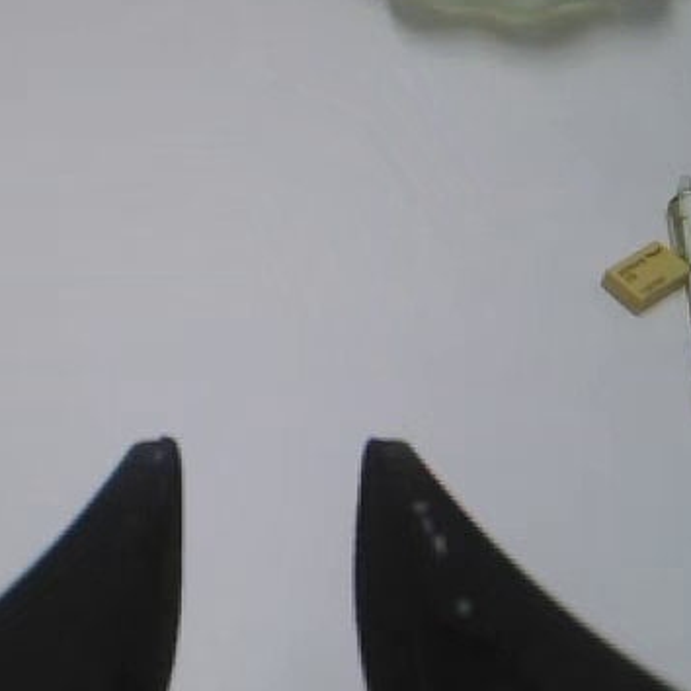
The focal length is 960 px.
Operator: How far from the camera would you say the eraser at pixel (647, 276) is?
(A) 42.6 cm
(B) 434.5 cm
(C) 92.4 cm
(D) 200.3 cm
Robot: A
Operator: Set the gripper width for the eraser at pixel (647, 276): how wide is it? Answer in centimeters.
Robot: 2.3 cm
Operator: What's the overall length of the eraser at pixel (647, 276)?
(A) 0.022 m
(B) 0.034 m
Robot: B
